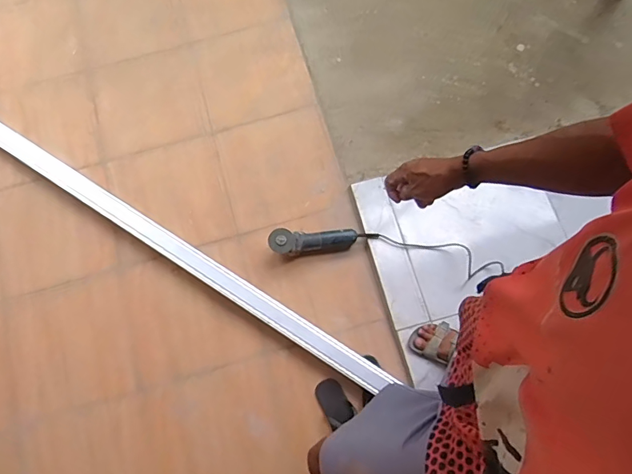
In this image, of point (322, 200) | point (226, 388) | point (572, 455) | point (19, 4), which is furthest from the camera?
point (19, 4)

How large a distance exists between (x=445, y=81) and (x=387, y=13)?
342mm

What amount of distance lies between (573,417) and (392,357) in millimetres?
1038

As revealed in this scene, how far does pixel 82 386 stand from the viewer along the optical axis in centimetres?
133.4

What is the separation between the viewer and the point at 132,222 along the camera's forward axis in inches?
55.30

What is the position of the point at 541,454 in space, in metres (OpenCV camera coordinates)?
(0.158, 0.153, 0.319)

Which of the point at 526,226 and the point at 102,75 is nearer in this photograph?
the point at 526,226

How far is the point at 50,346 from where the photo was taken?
136.7cm

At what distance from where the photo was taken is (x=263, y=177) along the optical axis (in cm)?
152.5

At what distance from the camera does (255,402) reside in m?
1.323

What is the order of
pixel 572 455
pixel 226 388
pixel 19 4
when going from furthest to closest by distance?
pixel 19 4 > pixel 226 388 > pixel 572 455

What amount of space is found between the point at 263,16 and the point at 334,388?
130.0 cm

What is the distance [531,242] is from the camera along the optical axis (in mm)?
1351

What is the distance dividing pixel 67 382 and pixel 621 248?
4.835 ft

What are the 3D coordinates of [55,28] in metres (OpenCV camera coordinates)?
(-0.964, -0.771, 1.662)

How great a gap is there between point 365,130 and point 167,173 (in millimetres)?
680

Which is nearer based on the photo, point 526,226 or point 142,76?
point 526,226

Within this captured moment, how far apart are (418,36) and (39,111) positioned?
1332 millimetres

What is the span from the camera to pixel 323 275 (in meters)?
1.392

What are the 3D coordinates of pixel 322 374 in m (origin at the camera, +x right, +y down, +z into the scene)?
(0.019, 0.399, 1.309)

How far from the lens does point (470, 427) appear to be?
0.543m

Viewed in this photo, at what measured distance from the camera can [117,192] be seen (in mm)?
1467
